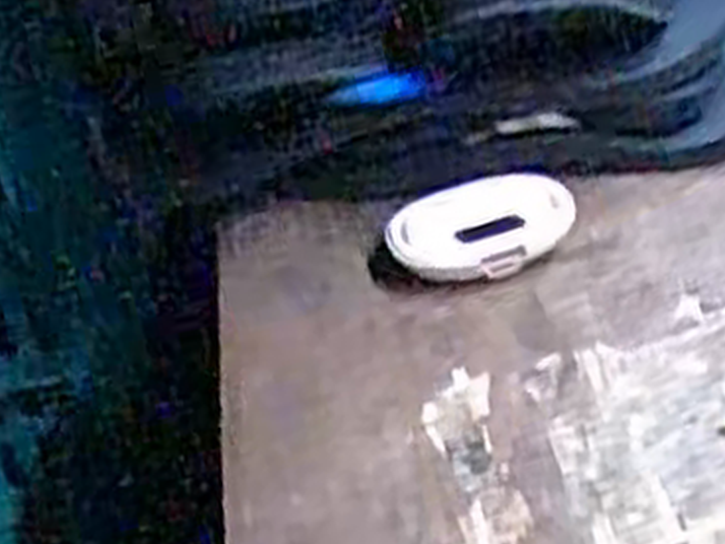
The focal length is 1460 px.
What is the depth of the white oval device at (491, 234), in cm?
50.5
